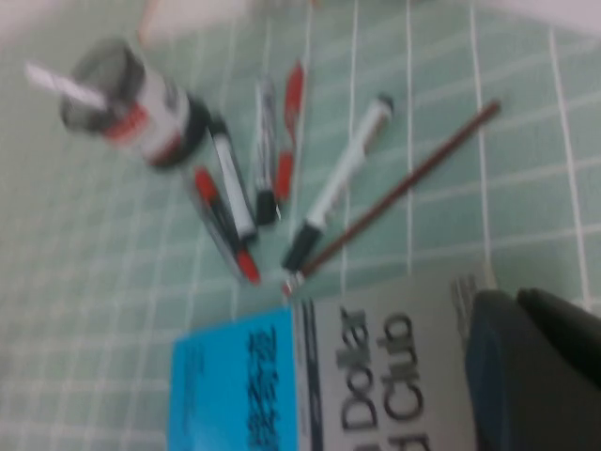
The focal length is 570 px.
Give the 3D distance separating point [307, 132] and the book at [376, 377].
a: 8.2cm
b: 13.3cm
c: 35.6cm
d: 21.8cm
d
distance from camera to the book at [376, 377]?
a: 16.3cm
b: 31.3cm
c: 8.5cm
b
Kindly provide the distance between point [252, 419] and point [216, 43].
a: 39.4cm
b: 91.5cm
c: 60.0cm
a
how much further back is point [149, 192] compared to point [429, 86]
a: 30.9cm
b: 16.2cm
b
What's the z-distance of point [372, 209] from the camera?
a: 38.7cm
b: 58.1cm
a
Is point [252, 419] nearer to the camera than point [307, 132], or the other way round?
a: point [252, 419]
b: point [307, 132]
a
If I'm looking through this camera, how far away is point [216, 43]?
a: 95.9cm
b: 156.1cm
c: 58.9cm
c
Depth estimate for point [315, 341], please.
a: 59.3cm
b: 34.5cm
b
